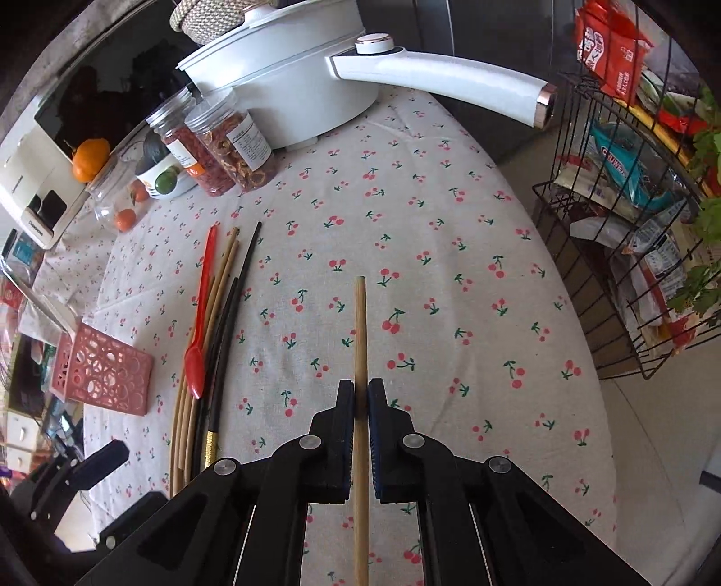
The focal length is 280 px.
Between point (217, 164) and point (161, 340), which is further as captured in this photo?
point (217, 164)

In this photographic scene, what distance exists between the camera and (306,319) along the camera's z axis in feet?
0.66

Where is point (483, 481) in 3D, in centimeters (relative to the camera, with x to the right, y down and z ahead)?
(3.4, 4.6, 6.3)

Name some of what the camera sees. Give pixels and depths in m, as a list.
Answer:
- bamboo chopstick (360, 333): 0.139 m

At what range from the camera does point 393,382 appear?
0.17 meters

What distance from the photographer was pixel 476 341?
0.545ft

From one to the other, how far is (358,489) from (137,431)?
255 mm

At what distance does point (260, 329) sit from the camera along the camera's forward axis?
0.686ft

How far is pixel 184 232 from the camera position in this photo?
0.938ft

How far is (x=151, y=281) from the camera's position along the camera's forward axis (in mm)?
271

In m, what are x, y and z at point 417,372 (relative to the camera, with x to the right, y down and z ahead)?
(0.034, 0.034, 0.169)

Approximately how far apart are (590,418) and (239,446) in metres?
0.25

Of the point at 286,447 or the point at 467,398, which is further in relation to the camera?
the point at 467,398

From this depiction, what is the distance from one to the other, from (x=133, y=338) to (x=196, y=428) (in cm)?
16.5

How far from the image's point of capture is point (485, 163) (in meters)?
0.22

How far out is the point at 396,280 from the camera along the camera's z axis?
0.20 metres

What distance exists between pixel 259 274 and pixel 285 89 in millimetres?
194

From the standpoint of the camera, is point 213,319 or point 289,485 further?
point 213,319
